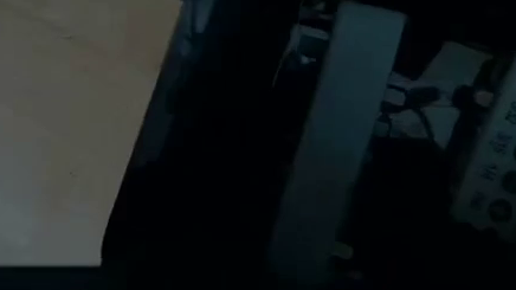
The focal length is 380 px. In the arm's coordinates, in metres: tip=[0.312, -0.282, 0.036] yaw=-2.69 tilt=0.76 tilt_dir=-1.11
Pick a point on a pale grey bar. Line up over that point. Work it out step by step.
Pale grey bar: pixel (336, 137)
Going straight down, the gripper lands at: (298, 180)
Offset right in the picture ≈ 0.006 m
Offset up in the picture ≈ 0.003 m
Picture right, in the arm's axes = (cos(yaw), sin(yaw)) = (cos(-2.69), sin(-2.69)) = (-0.900, -0.436)
Picture up, in the arm's axes = (-sin(yaw), cos(yaw)) = (0.436, -0.900)
Move = offset right * picture right + offset up * picture up = 0.006 * (-0.900, -0.436) + 0.003 * (0.436, -0.900) = (-0.004, -0.005) m
New position = tip + move = (0.312, -0.282) + (-0.004, -0.005) = (0.308, -0.287) m
Length of the move = sqrt((-0.004)^2 + (-0.005)^2) = 0.006 m
Lined up to begin with (within 0.02 m)? 0.006 < 0.02, so yes
